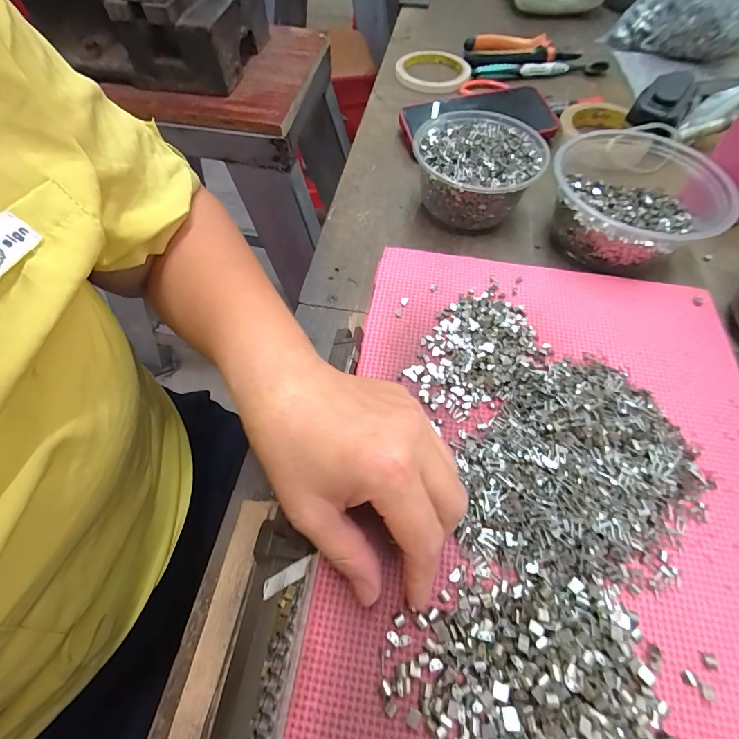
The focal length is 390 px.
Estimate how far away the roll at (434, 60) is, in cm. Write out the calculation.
Opposite edges: (394, 70), (471, 70)
Physical size parallel to the image plane ≈ 10.4 cm
Size in the image = 471 − 394 = 77 px
Distance from the camera = focal length × physical size ÷ size in the image = 390 × 10.4 ÷ 77 = 52.7 cm
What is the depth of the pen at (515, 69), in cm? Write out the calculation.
Opposite edges: (472, 73), (570, 68)
Physical size parallel to the image plane ≈ 13.2 cm
Size in the image = √((570 − 472)² + (73 − 68)²) = 98 px
Distance from the camera = focal length × physical size ÷ size in the image = 390 × 13.2 ÷ 98 = 52.5 cm
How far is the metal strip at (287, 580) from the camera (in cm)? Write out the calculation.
Opposite edges: (262, 589), (311, 558)
Physical size parallel to the image plane ≈ 3.0 cm
Size in the image = √((311 − 262)² + (589 − 558)²) = 58 px
Distance from the camera = focal length × physical size ÷ size in the image = 390 × 3.0 ÷ 58 = 20.2 cm
